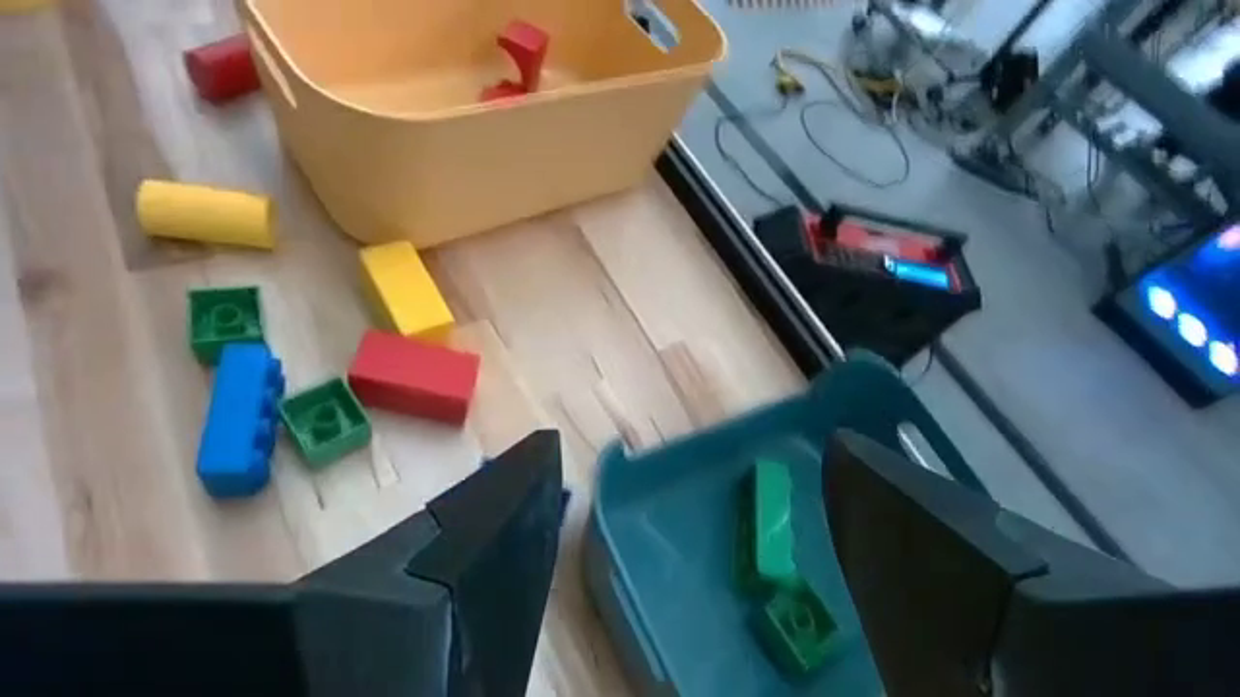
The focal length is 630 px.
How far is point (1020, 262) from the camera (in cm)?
234.9
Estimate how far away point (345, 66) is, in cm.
42.8
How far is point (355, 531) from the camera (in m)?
0.293
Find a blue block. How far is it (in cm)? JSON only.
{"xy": [239, 432], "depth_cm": 26.8}
